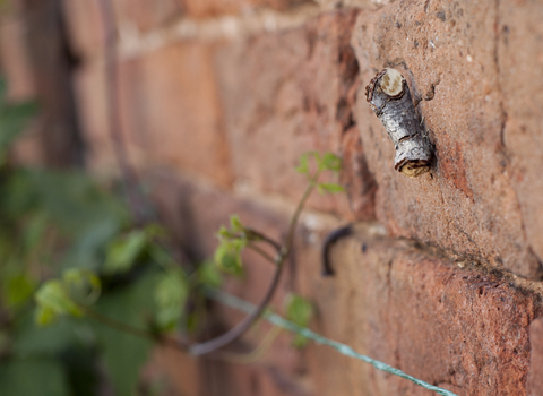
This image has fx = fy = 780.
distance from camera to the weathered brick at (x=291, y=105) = 31 cm
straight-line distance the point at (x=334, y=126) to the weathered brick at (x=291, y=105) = 3 cm
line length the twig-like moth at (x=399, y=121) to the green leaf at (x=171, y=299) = 20 cm
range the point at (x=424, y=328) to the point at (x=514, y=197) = 6 cm
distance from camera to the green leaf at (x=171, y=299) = 39 cm
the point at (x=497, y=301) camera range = 22 cm
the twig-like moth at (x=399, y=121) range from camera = 22 cm
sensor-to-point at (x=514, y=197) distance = 21 cm
